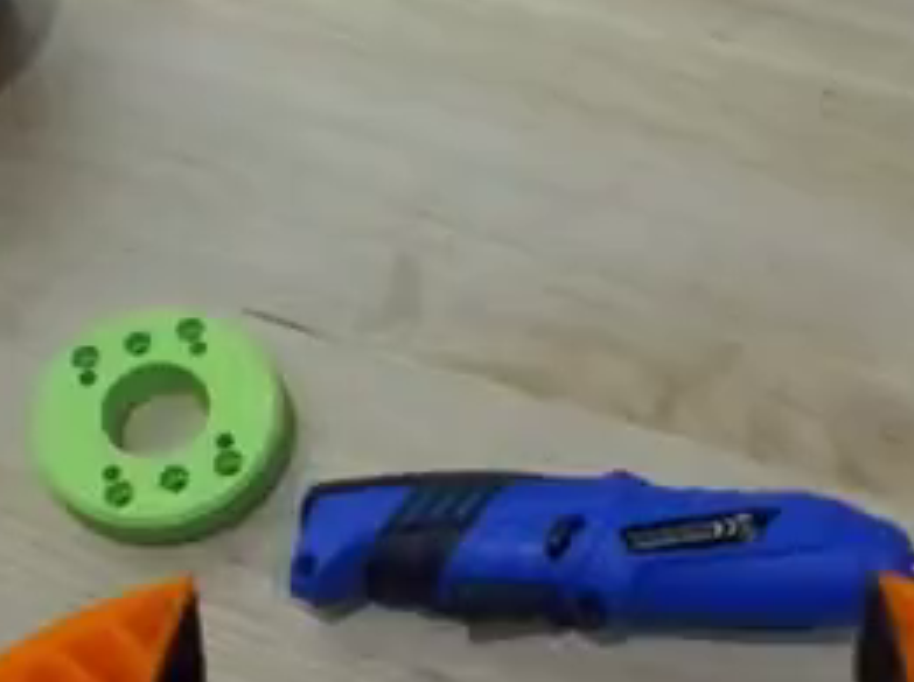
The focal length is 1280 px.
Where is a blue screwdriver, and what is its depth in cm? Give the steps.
Location: (590, 557)
Endpoints: (618, 473), (618, 638)
Span in pixels = 638 - 473 = 165 px
Physical span ~ 5.4 cm
Distance = focal length * physical span / span in pixels = 1280 * 5.4 / 165 = 41.9 cm
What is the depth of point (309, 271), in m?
0.502
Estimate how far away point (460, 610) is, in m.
0.430
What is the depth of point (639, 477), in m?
0.435
